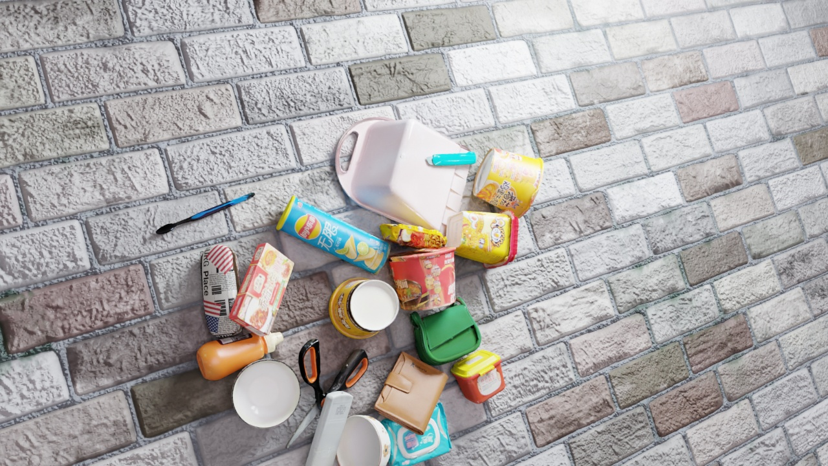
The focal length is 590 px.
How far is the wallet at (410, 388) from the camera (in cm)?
113.4
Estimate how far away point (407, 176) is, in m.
1.175
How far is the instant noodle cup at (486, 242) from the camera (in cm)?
122.2
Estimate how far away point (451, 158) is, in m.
1.242
